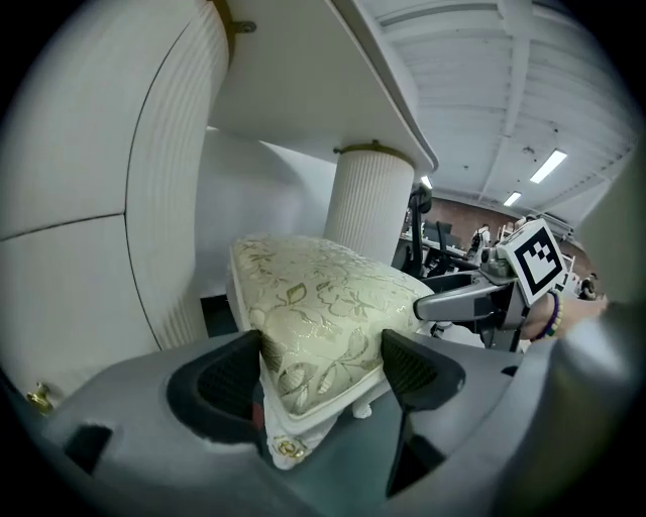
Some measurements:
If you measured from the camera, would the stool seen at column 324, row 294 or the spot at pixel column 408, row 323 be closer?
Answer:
the stool seen at column 324, row 294
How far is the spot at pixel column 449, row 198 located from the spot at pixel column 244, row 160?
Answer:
677.4 centimeters
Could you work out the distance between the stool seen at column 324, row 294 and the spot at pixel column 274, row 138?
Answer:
59.5 centimeters
